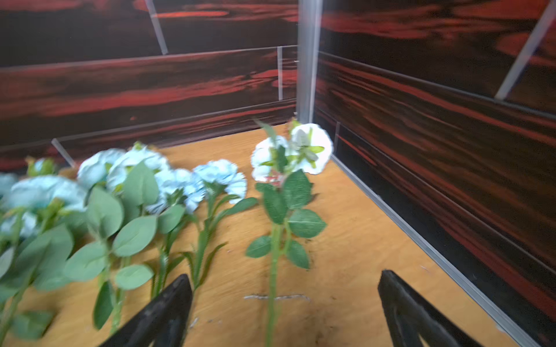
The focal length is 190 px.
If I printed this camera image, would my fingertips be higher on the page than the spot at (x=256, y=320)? Yes.
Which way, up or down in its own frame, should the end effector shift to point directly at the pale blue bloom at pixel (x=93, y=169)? Down.
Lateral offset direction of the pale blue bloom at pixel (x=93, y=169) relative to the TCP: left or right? Left.
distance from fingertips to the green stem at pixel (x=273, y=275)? Approximately 11.6 cm.
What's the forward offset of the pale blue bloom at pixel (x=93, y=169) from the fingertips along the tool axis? Approximately 17.1 cm.
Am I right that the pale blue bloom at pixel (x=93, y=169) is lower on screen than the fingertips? No.
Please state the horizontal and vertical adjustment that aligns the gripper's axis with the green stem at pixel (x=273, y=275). Left 0.9 cm / down 9.1 cm.
